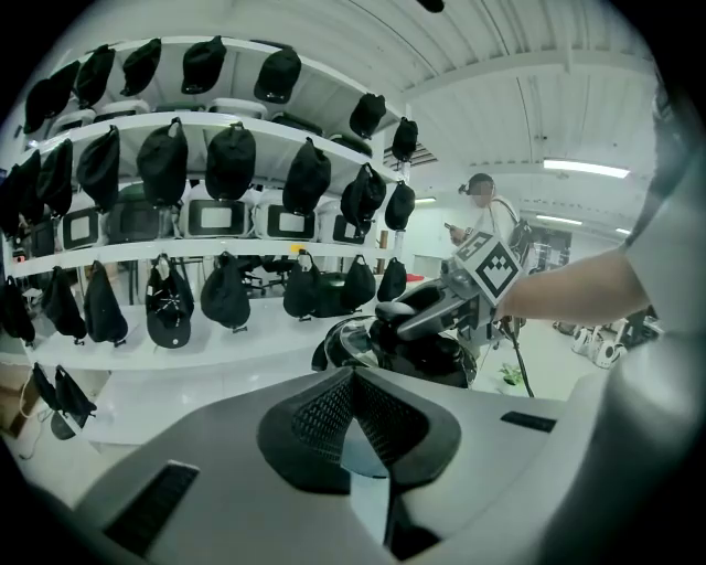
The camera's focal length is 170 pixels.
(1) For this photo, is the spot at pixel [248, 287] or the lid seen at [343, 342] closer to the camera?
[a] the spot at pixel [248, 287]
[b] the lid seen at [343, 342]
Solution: [b]
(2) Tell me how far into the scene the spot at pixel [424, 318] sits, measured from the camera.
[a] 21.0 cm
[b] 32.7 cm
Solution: [a]
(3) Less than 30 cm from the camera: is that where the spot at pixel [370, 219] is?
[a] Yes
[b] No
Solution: [b]
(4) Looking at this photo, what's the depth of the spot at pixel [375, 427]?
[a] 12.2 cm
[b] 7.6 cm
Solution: [b]
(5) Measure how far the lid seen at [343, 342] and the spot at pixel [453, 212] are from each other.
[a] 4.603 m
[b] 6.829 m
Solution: [a]
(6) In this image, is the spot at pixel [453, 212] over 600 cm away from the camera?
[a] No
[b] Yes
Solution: [a]
